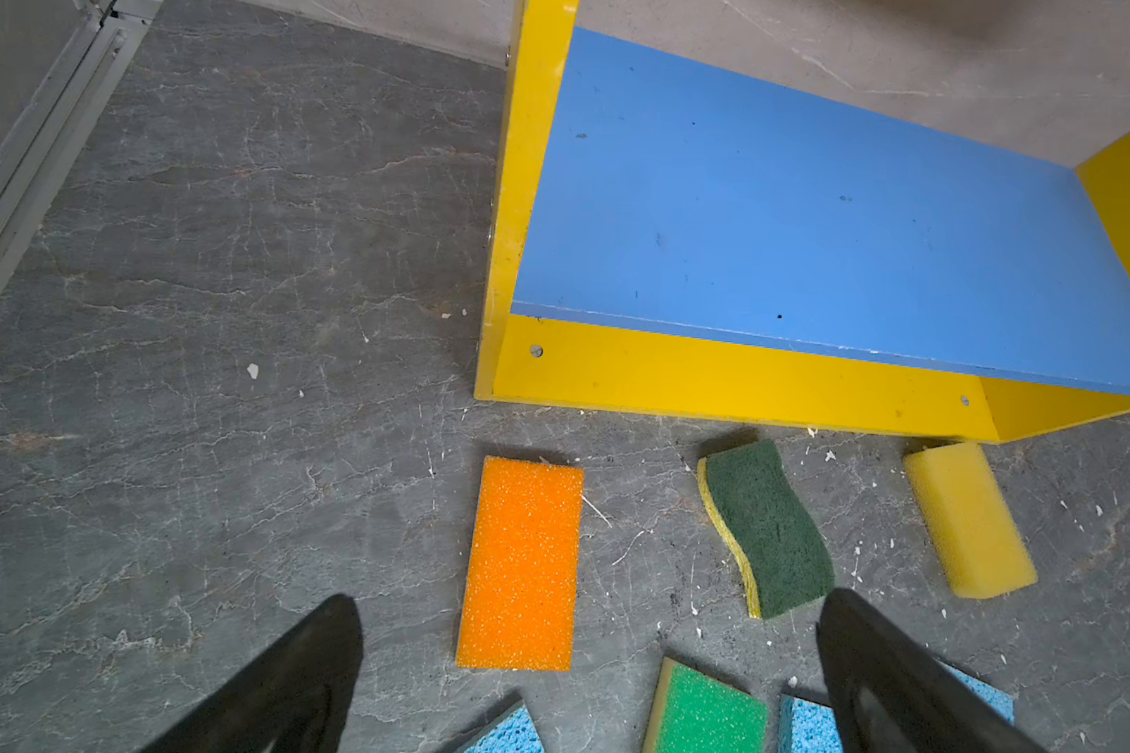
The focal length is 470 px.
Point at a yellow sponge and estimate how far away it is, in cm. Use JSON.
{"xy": [975, 536], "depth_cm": 38.8}
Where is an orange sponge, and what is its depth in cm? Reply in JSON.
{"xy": [524, 547], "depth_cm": 30.2}
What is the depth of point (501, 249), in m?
0.188
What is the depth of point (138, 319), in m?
0.313
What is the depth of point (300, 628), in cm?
8.2
